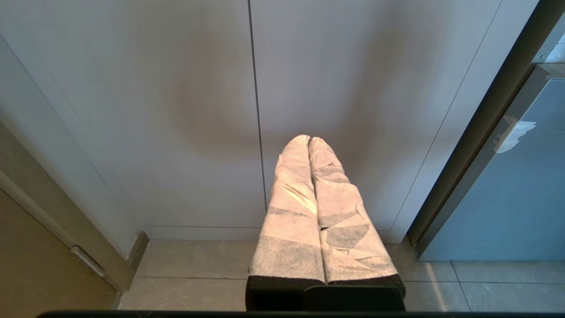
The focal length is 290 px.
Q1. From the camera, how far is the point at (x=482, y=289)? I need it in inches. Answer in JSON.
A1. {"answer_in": 40.5}

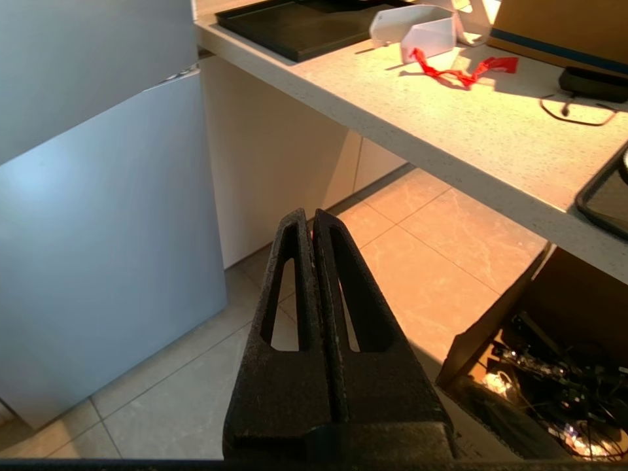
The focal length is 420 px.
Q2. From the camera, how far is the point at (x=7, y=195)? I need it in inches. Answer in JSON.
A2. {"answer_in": 26.0}

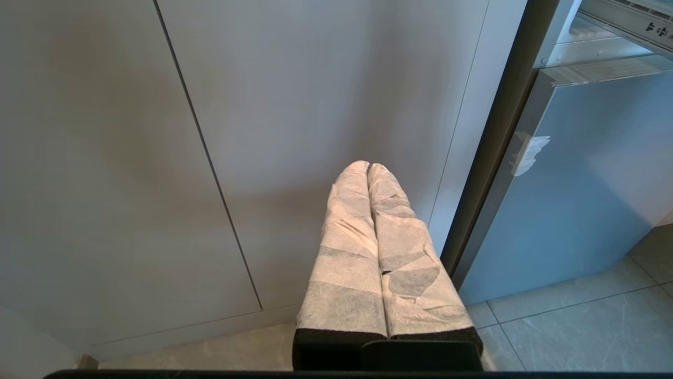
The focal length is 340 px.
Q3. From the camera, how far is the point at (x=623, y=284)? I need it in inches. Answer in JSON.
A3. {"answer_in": 45.2}

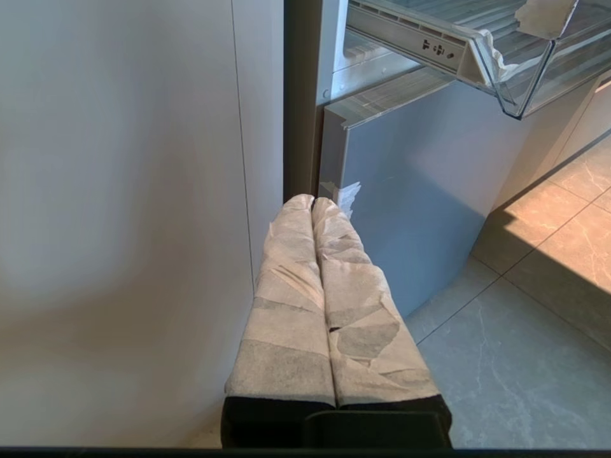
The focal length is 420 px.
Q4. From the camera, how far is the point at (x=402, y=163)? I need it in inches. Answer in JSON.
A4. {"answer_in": 26.3}

